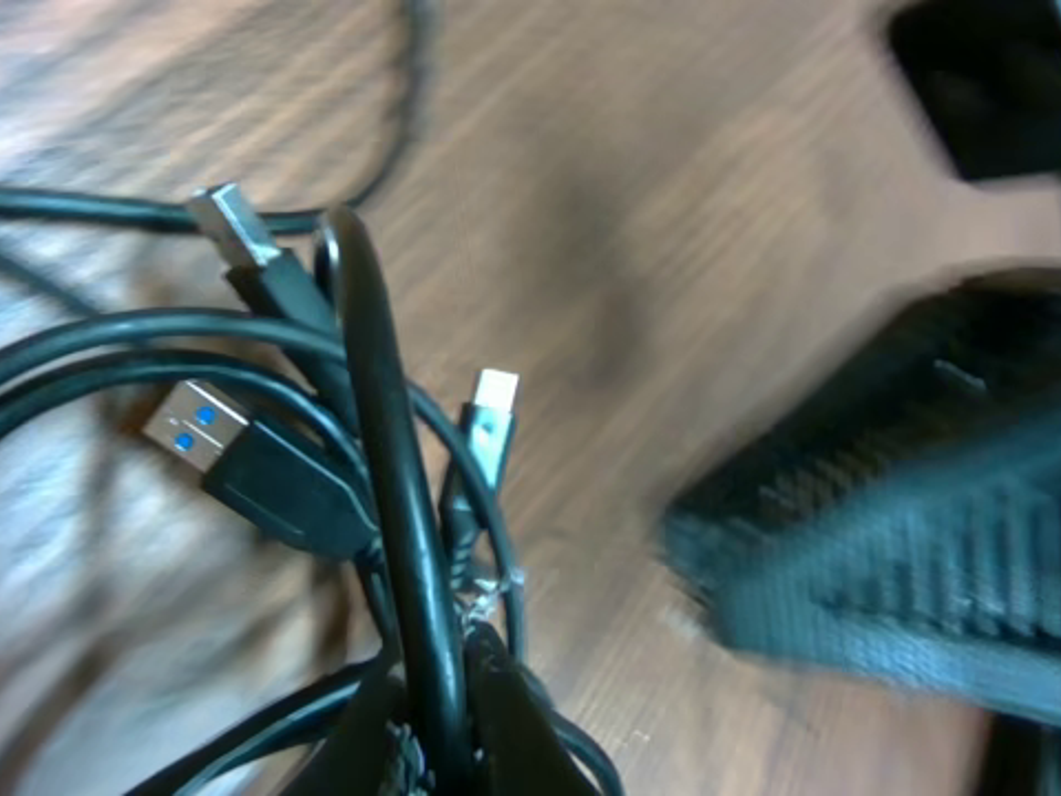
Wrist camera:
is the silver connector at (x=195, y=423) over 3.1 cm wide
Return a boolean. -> false
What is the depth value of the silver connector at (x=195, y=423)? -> 12.2 cm
